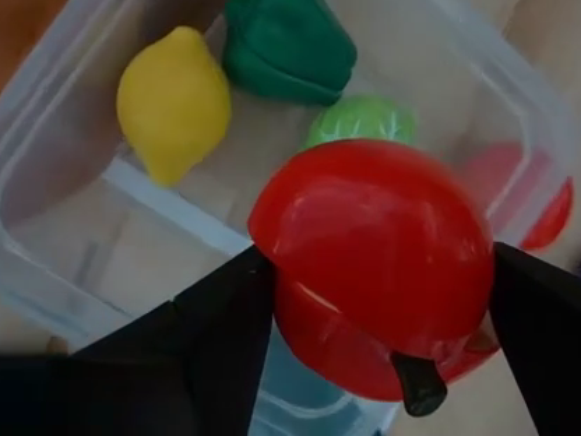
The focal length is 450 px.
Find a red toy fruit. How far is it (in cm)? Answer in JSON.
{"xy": [372, 262], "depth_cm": 8.1}
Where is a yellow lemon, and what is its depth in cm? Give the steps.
Pixel: (172, 105)
Opposite edges: (141, 52), (209, 154)
Span in the image = √((209 - 141)² + (154 - 52)²) = 123 px
Real span ≈ 4.6 cm
Distance = focal length · real span / span in the image = 450 · 4.6 / 123 = 16.8 cm
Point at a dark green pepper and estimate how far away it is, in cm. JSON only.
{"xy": [288, 37], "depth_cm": 16.9}
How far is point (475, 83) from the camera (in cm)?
23.2
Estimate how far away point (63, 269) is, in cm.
20.8
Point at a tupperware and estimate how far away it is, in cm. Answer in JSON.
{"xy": [3, 232], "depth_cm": 15.0}
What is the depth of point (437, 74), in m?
0.23
